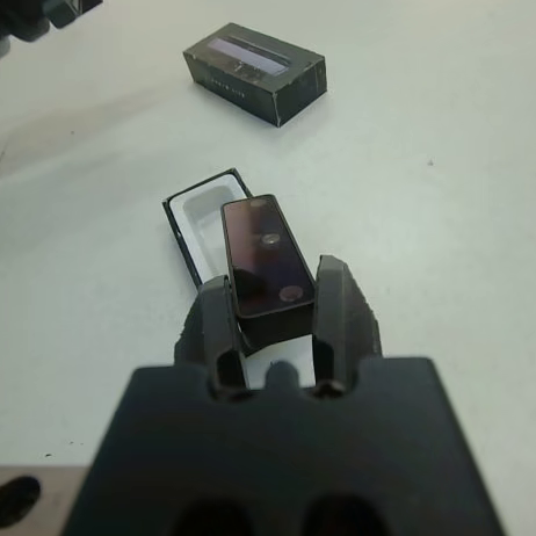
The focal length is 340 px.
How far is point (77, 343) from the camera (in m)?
0.187
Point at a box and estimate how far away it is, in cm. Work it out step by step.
Location: (263, 74)
Edges: (238, 105), (271, 37)
Size in pixels = sqrt((271 - 238)^2 + (105 - 37)^2) = 76 px
Physical size ≈ 5.9 cm
Depth = focal length * physical size / size in pixels = 340 * 5.9 / 76 = 26.4 cm
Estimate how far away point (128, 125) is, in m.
0.280
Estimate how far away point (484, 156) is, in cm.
21.3
